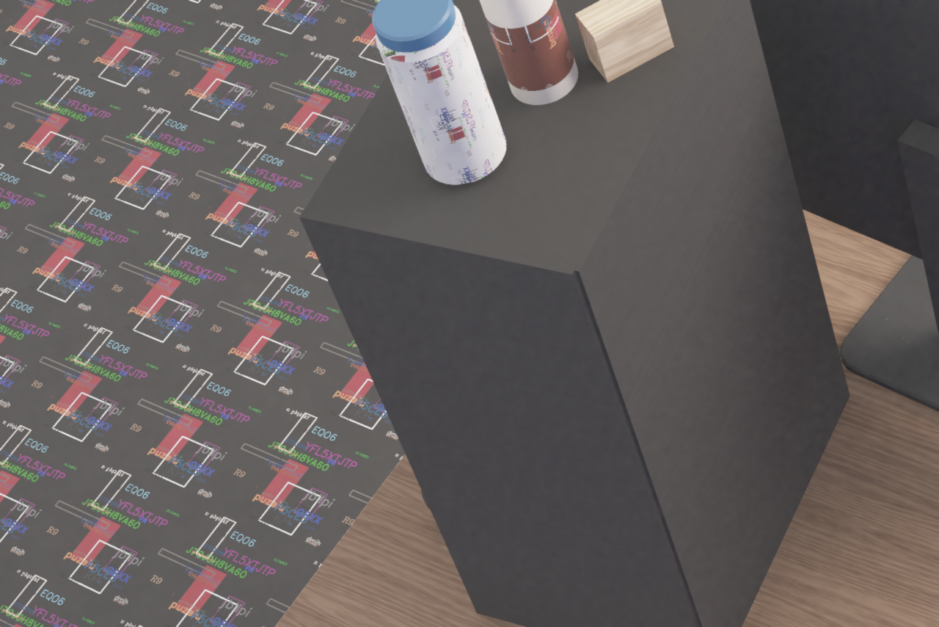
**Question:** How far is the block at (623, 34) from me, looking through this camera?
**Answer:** About 215 cm

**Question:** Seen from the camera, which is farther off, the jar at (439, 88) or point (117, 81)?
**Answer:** Point (117, 81)

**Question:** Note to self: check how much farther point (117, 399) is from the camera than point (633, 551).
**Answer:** About 133 cm

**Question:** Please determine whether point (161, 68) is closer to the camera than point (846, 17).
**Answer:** No

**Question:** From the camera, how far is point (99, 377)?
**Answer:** About 370 cm

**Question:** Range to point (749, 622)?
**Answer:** About 248 cm

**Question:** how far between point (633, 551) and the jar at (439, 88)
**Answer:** About 46 cm

